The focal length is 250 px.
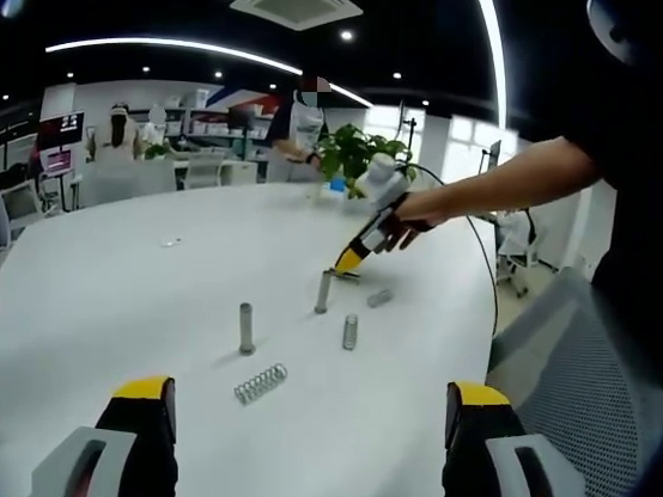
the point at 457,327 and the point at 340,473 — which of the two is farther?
the point at 457,327

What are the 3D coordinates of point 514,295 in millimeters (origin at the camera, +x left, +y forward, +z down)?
(-2271, 2504, 532)

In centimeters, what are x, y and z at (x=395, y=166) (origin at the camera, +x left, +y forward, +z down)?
(-9.9, 37.0, -12.7)

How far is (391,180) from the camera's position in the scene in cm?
36.6

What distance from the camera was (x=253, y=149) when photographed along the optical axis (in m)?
4.113

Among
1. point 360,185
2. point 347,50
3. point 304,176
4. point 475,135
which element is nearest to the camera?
point 360,185

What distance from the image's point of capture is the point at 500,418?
6.1 cm

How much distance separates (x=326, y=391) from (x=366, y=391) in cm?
4.0

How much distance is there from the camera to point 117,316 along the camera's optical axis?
22.6 cm

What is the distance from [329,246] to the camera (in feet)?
1.856

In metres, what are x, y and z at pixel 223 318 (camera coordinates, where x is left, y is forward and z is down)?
(0.130, 0.277, 0.083)

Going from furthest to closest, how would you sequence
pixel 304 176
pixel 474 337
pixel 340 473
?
pixel 304 176 → pixel 474 337 → pixel 340 473

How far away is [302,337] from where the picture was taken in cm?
27.4

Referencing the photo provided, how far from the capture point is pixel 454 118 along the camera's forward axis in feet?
13.854

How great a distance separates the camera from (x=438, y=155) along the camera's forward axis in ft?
15.368

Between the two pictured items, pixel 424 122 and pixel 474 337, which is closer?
pixel 474 337

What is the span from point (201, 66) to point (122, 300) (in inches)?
218.83

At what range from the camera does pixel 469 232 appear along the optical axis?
105.6 cm

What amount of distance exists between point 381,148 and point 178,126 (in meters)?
4.844

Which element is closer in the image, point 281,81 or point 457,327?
point 457,327

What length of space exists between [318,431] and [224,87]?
589.1cm

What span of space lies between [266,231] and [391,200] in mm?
339

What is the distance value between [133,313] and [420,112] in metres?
5.806
